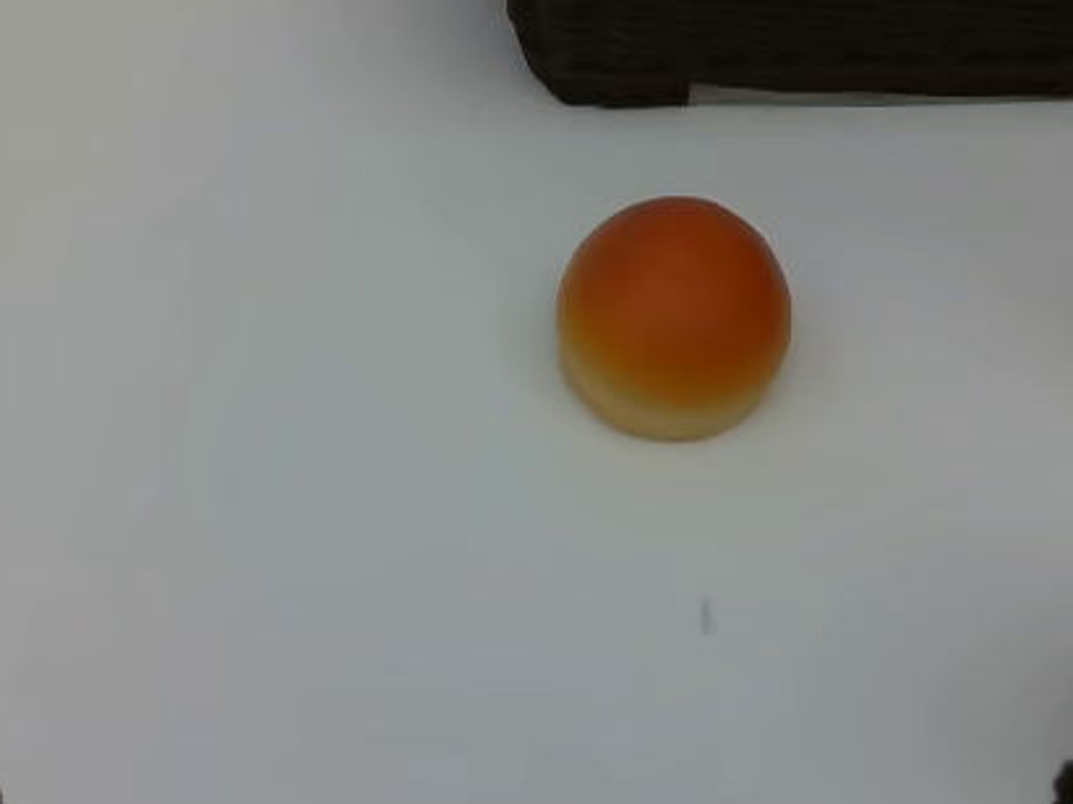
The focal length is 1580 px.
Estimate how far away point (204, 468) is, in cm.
44.5
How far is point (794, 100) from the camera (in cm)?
53.0
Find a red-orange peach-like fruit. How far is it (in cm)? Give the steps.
Position in the image: (674, 311)
Edges: (673, 197), (673, 442)
Apparent size = 442 − 197 = 245 px
True size ≈ 6.9 cm
Depth = focal length × true size / apparent size = 1580 × 6.9 / 245 = 44.5 cm
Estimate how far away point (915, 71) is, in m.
0.509
